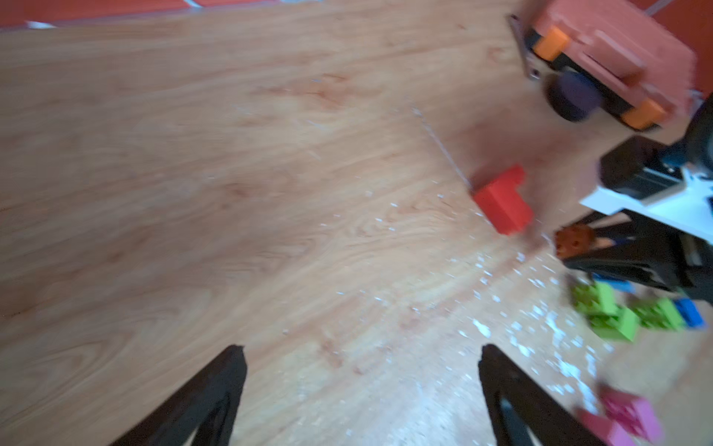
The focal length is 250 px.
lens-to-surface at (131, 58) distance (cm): 28.9
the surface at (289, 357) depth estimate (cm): 23.0
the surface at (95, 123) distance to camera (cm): 25.8
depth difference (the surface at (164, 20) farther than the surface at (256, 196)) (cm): 4.5
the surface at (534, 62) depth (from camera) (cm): 44.0
